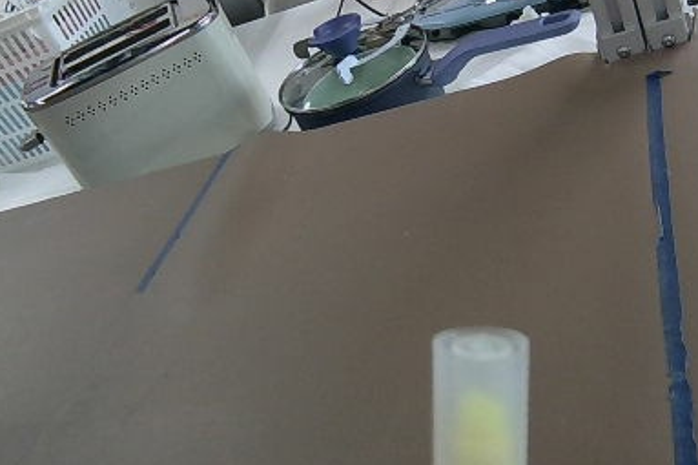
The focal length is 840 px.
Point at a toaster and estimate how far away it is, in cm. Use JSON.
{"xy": [159, 90], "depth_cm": 94.1}
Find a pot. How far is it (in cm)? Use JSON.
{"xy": [370, 72], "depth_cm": 85.1}
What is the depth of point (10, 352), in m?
0.66
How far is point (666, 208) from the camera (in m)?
0.49
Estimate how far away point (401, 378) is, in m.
0.46
